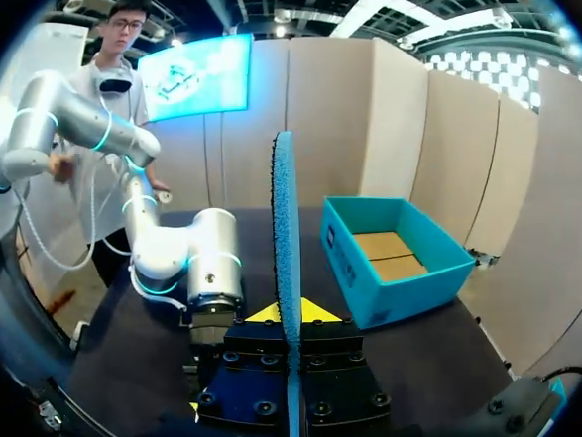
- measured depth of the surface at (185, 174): 77 in
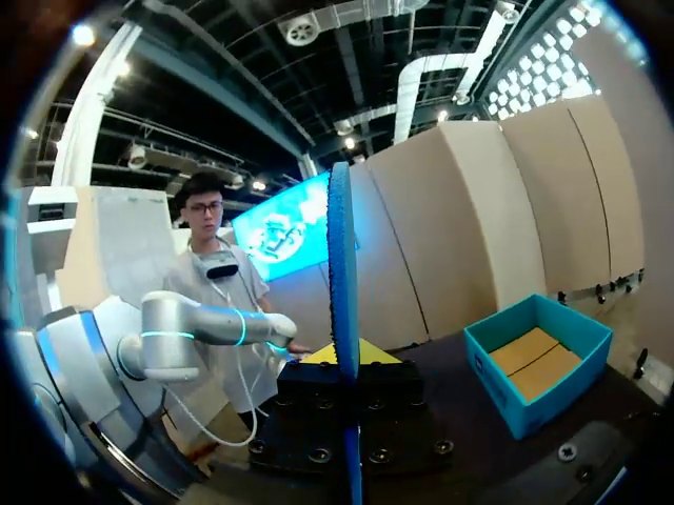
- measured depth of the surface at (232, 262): 31 in
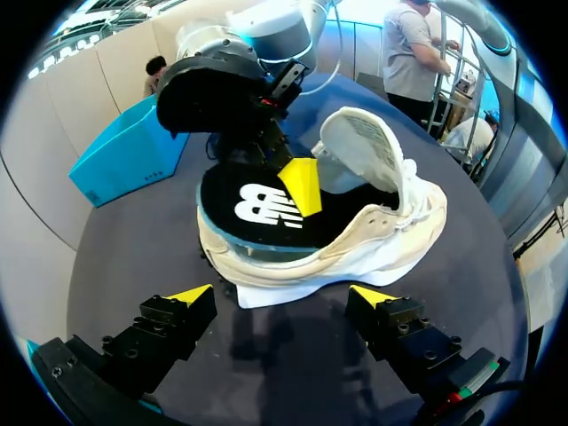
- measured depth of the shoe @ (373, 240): 5 in
